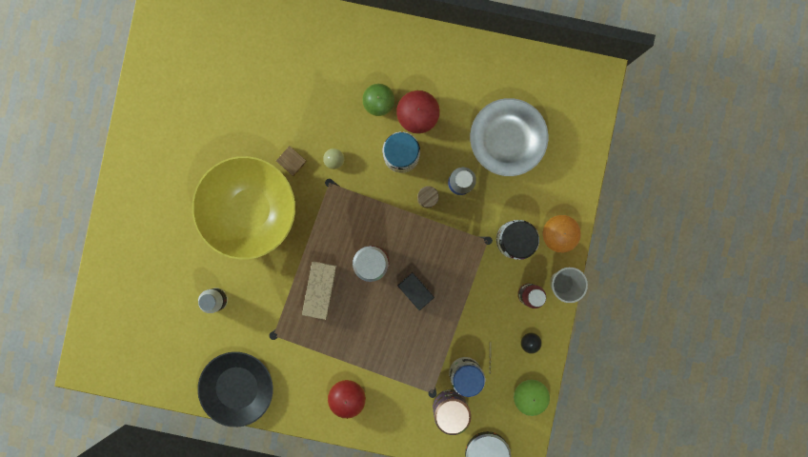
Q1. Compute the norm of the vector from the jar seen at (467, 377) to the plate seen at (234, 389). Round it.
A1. 45 cm

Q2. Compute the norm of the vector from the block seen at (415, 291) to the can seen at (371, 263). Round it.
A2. 13 cm

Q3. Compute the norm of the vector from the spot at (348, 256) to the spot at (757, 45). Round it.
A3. 153 cm

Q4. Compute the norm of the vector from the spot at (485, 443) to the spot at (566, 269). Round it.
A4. 36 cm

